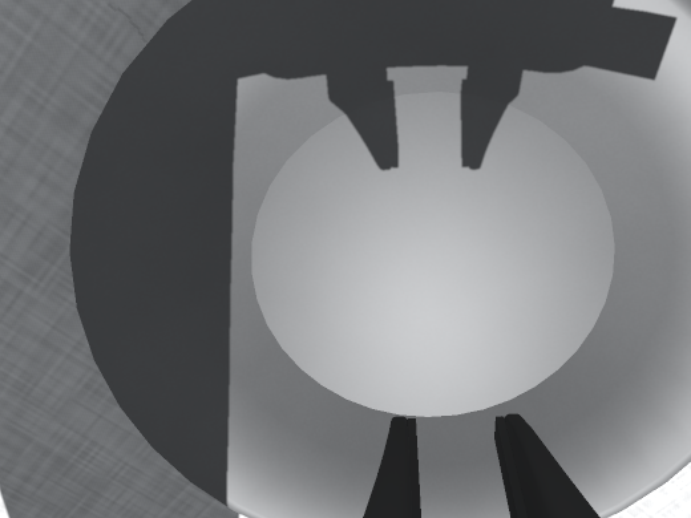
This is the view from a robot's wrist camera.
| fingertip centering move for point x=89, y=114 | 8 centimeters to the left, 4 centimeters up. |
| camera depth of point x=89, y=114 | 15 centimeters. |
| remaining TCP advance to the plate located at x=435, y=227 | 5 centimeters. |
